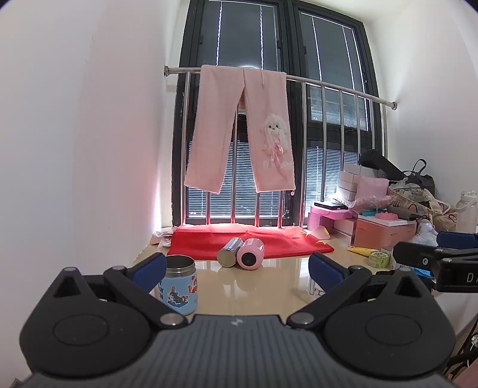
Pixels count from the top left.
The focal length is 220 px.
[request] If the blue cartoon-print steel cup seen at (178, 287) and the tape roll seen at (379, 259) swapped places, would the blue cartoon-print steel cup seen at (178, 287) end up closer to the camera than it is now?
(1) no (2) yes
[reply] 1
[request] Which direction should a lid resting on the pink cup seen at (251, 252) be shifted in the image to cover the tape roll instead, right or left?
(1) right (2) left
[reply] 1
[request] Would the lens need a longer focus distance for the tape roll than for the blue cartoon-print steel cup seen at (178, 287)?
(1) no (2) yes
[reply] 2
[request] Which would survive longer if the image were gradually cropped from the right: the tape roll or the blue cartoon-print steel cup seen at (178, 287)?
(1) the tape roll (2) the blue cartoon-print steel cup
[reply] 2
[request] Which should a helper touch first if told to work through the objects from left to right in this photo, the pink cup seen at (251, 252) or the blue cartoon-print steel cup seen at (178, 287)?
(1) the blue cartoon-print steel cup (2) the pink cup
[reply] 1
